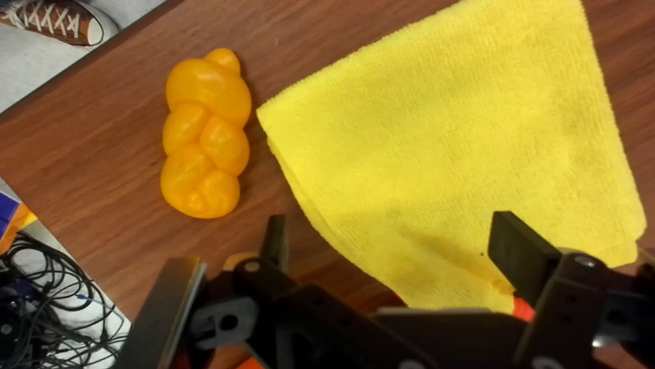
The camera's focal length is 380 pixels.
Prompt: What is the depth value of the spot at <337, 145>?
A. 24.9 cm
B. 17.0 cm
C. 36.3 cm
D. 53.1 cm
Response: B

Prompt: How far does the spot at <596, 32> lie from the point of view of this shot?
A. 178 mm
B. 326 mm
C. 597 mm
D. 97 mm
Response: A

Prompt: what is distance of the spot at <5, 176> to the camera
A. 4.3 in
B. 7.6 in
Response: B

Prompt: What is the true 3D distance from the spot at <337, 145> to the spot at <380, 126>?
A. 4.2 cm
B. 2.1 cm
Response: B

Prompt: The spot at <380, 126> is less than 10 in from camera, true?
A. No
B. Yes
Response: B

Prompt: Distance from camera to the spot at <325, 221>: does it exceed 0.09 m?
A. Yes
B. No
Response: A

